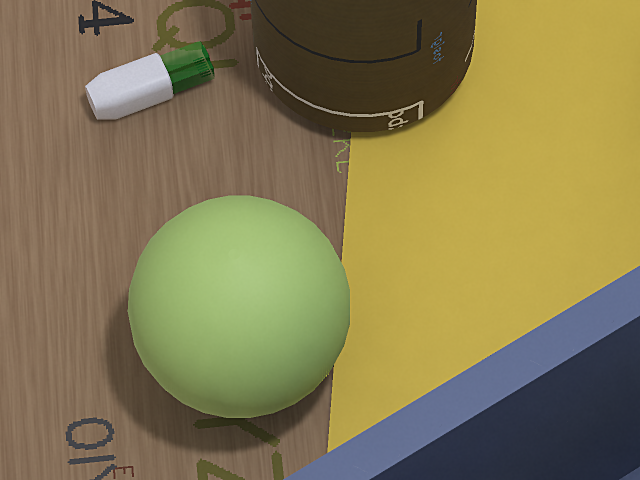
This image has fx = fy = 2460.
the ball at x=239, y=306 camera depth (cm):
70.4
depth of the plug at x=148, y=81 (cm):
79.9
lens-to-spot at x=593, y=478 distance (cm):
72.4
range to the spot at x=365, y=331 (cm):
76.8
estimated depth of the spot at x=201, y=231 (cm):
71.5
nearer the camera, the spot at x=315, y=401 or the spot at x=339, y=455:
spot at x=339, y=455
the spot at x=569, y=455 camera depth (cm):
69.3
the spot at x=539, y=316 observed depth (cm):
76.9
